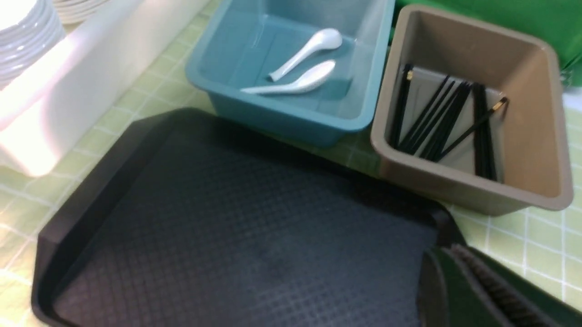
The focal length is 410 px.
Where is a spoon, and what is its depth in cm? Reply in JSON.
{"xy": [326, 39], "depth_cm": 65.7}
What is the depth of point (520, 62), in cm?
63.3
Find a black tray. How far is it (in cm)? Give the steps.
Pixel: (217, 230)
Edge pixels: (53, 217), (451, 219)
Size in the image = √((451 - 53)² + (219 - 217)²) = 398 px
Real size ≈ 44.9 cm
Distance = focal length · real size / size in the image = 410 · 44.9 / 398 = 46.3 cm
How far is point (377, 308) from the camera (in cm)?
44.8
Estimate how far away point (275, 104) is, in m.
0.47
